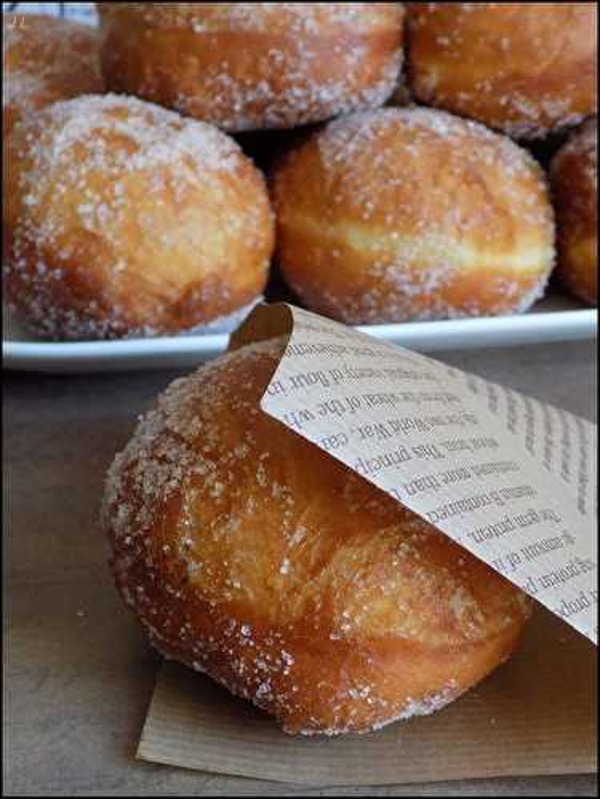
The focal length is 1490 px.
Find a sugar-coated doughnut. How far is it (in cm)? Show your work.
Pixel: (292, 566)
Edge pixels: (128, 445), (468, 687)
Size in the image = sqrt((468 - 128)^2 + (687 - 445)^2) = 417 px
True size ≈ 8.2 cm
Depth = focal length * true size / size in the image = 1490 * 8.2 / 417 = 29.3 cm
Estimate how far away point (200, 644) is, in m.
0.298
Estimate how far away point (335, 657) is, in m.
0.290
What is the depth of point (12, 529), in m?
0.380
